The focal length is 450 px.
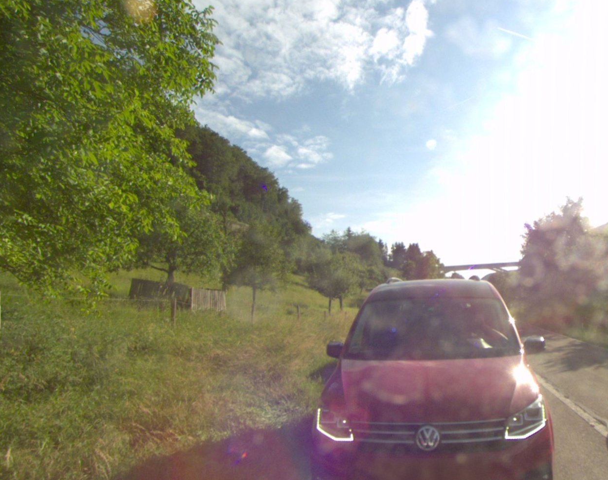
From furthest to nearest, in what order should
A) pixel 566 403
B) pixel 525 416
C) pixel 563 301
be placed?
pixel 563 301 > pixel 566 403 > pixel 525 416

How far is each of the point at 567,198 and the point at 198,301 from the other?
85.8ft

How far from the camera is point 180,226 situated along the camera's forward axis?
16.8 m

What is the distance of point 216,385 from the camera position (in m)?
8.17

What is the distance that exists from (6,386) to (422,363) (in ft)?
16.3

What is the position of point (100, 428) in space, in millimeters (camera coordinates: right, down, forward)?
(-2133, 2099, 5415)

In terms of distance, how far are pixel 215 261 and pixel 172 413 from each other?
11601 mm

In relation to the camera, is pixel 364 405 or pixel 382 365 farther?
pixel 382 365

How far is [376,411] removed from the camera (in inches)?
114

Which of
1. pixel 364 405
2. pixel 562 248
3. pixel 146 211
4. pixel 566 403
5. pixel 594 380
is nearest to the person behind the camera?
pixel 364 405

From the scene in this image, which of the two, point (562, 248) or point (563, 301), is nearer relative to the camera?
point (563, 301)

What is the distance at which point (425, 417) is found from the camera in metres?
2.68

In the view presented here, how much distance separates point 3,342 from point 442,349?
603cm

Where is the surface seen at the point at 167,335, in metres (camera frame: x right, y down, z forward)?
(-2.63, 2.01, 10.01)

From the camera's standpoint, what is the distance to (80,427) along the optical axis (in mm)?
5293

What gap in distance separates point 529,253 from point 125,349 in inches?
1098

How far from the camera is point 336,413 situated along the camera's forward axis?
118 inches

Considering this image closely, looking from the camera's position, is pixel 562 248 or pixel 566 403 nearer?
pixel 566 403

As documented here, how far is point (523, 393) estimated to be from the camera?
2.90 metres

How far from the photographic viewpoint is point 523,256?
2991 centimetres

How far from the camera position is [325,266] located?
109 ft

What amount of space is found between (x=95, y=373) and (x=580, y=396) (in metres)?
7.54

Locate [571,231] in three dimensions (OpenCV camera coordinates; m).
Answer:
(18.79, -0.87, 28.26)
